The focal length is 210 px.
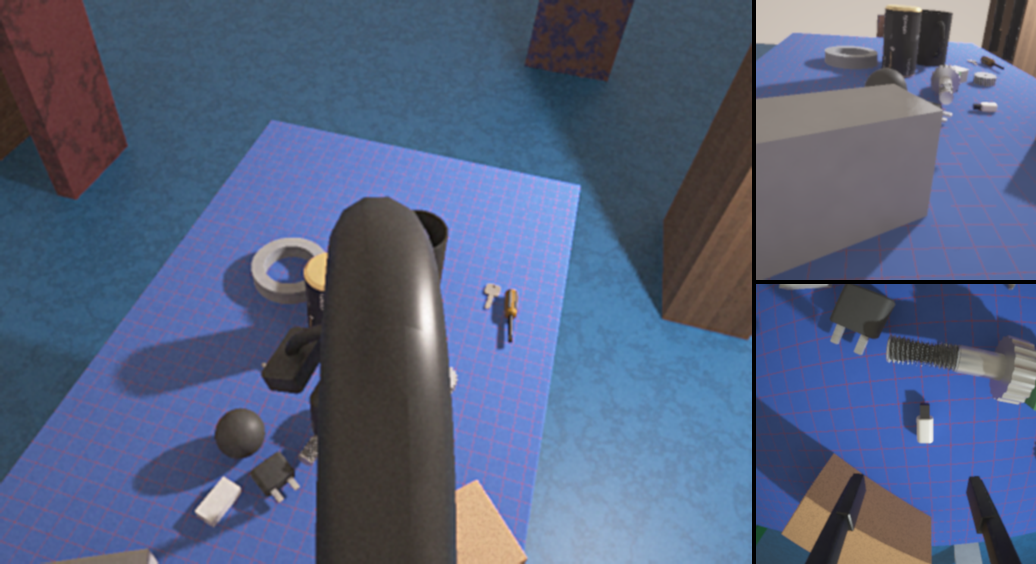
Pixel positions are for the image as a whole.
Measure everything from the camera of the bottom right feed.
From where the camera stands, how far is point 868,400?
182mm

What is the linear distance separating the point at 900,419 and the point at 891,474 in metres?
0.062

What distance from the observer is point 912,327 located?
152 mm

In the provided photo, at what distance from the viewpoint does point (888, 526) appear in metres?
0.180

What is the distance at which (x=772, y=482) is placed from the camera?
24.7cm

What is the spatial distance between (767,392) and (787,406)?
3.0cm

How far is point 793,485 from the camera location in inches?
9.50

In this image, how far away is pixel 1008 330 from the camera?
5.52 inches

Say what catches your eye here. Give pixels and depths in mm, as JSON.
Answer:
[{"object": "plug", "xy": [925, 424], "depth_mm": 171}, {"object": "box", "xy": [877, 528], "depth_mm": 171}, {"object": "bolt", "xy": [977, 362], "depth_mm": 124}]

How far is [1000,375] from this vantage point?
12.6cm

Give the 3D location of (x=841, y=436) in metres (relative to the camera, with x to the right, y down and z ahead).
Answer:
(-0.053, 0.012, 0.200)

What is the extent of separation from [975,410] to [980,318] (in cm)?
7.8

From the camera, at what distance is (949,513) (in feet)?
0.739

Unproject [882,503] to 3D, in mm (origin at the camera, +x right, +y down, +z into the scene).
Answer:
(-14, 79, 200)
